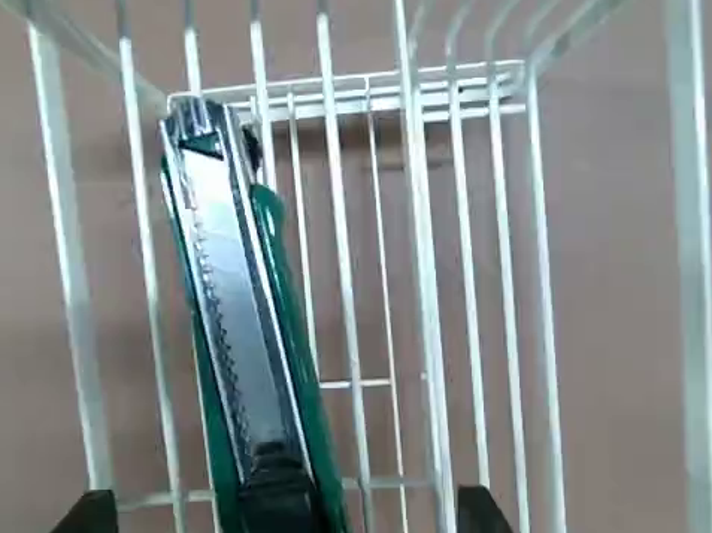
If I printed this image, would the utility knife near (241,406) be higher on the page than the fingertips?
Yes.
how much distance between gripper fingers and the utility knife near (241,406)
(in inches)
1.1 inches.
